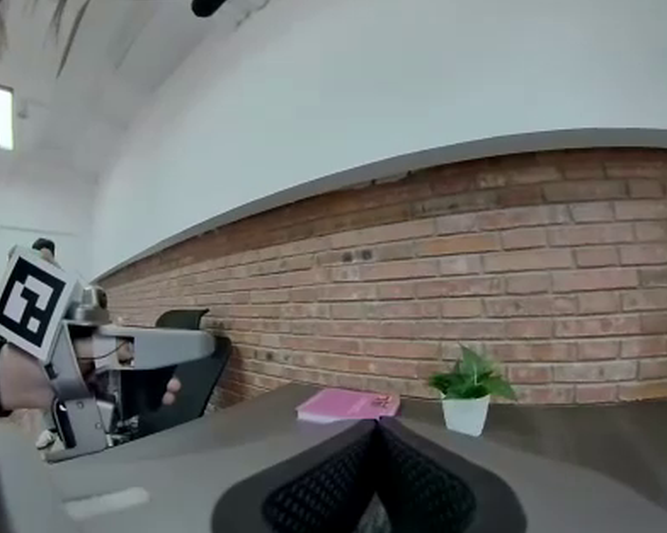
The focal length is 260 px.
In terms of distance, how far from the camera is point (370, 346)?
0.74 meters

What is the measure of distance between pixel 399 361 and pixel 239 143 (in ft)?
3.37

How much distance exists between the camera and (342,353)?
796 mm

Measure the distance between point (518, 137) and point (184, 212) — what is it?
1388 mm

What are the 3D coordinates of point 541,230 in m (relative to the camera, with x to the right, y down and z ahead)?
(0.511, -0.101, 0.507)

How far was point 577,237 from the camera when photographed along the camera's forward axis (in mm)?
452

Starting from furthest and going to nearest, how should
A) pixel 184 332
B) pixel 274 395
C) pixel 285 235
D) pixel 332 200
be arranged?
1. pixel 285 235
2. pixel 332 200
3. pixel 274 395
4. pixel 184 332

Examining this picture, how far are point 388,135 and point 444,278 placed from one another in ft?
1.34

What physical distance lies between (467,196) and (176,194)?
1419 millimetres

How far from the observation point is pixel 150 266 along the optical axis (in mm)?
1824

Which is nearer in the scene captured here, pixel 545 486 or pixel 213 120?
pixel 545 486

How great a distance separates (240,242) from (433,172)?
2.797 feet

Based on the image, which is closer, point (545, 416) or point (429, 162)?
point (545, 416)

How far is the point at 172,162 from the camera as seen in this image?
1419mm

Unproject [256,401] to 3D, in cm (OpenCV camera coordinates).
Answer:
(-24.8, 40.4, 71.9)

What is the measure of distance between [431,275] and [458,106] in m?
0.44

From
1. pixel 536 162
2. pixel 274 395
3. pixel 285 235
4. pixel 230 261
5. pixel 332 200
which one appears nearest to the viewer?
pixel 536 162

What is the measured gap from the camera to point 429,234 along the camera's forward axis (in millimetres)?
678

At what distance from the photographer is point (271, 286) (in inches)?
39.66

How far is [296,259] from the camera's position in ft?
3.10

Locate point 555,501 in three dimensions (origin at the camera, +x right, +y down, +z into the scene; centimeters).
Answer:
(29.6, 32.6, 18.3)

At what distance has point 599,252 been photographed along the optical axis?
1.366 ft

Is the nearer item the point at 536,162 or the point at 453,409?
the point at 453,409
